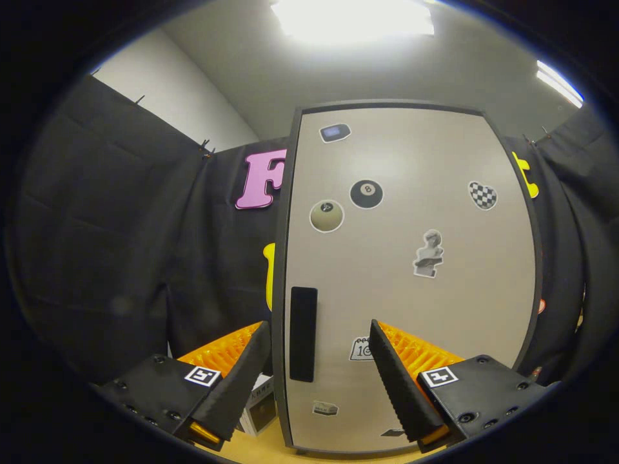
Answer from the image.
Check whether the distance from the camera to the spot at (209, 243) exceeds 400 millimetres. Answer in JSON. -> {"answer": true}
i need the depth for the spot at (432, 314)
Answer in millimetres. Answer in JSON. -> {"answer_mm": 190}
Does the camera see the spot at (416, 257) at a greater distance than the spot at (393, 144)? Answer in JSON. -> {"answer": false}
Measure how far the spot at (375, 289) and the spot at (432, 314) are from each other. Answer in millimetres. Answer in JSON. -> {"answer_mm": 77}
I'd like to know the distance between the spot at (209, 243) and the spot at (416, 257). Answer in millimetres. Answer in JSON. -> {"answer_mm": 836}
